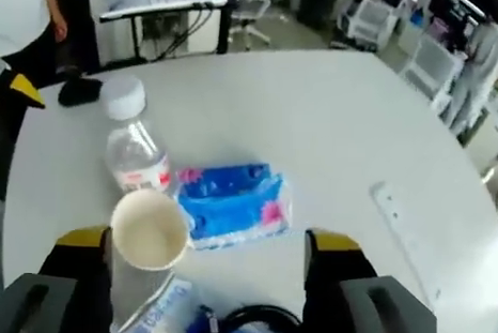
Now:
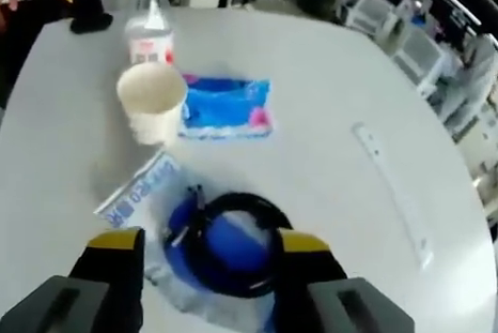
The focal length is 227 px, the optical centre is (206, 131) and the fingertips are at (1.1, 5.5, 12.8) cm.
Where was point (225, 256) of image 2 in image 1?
out of view
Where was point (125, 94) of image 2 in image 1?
[120, 236]
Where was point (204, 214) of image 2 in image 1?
out of view
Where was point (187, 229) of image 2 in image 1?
out of view
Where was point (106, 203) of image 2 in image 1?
[124, 327]
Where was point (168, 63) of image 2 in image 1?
[164, 185]
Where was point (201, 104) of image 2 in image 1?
[207, 211]
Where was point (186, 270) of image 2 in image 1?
out of view
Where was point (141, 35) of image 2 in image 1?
[128, 168]
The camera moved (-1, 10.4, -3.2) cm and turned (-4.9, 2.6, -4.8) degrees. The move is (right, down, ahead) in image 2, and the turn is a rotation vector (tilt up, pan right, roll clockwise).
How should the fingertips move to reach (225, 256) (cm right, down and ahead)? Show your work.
Match in image 1: out of view, so can't triangulate
Depth by eye ≈ 18.6 cm
Right of the camera ≈ 1.8 cm
Down from the camera ≈ 11.5 cm
Offset = (right, down, depth) − fingertips = (1.8, 11.5, 18.6) − (1.1, 5.5, 12.8) = (0.7, 6.0, 5.8) cm
Would the fingertips close on that exact spot? no
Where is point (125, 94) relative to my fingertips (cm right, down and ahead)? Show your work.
Match in image 1: (120, 236)
Lens distortion: too large to triangulate
Depth by eye ≈ 20.6 cm
Right of the camera ≈ -7.7 cm
Down from the camera ≈ -3.5 cm
Offset = (right, down, depth) − fingertips = (-7.7, -3.5, 20.6) − (1.1, 5.5, 12.8) = (-8.8, -9.0, 7.8) cm
Would the fingertips close on that exact spot? no
